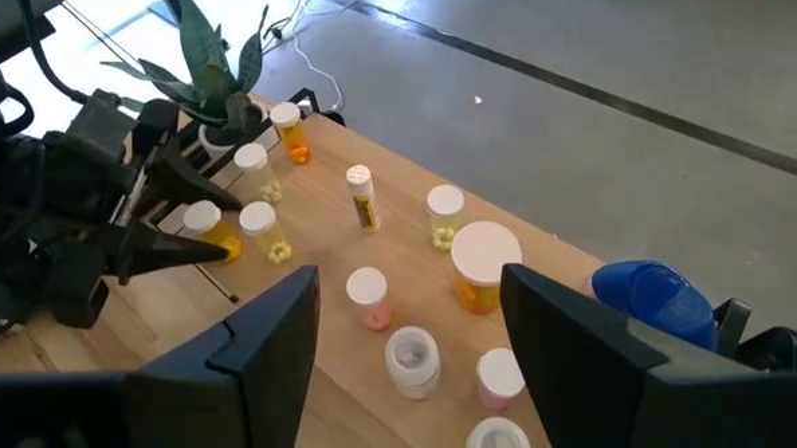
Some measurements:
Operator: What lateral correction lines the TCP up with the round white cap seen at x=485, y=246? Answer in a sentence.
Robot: The lateral move that lines the hand up with the round white cap seen at x=485, y=246 is 6.2 centimetres right.
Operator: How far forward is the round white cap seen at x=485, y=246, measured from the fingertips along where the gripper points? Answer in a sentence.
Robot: The approach-axis offset between the TCP and the round white cap seen at x=485, y=246 is 16.5 centimetres.
